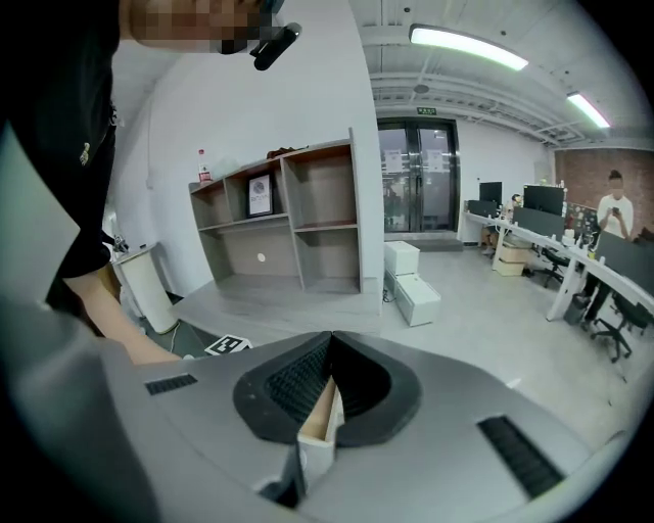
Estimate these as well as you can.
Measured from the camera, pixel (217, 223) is 0.83 metres away.
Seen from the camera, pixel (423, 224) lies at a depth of 3.03 metres.
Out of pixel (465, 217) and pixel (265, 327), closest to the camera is pixel (265, 327).
